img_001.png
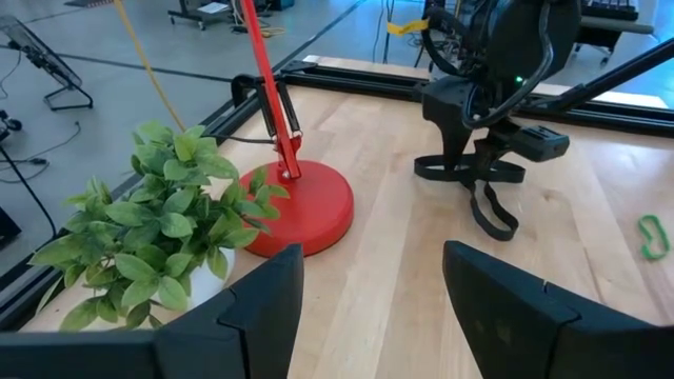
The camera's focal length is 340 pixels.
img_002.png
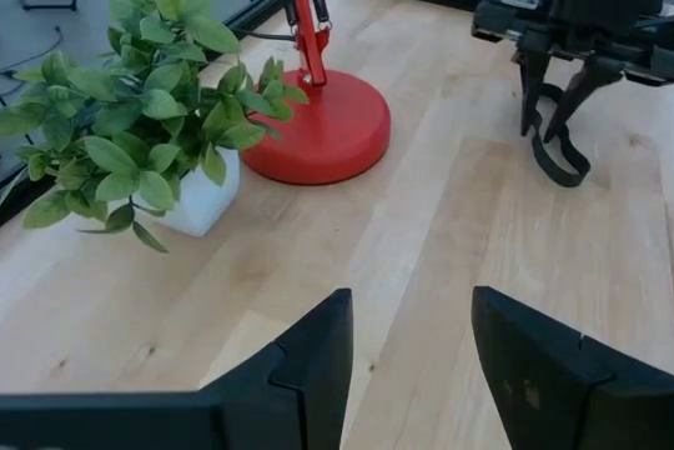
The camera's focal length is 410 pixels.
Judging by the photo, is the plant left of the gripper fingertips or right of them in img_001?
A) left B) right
A) left
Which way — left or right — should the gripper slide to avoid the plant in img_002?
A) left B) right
B) right
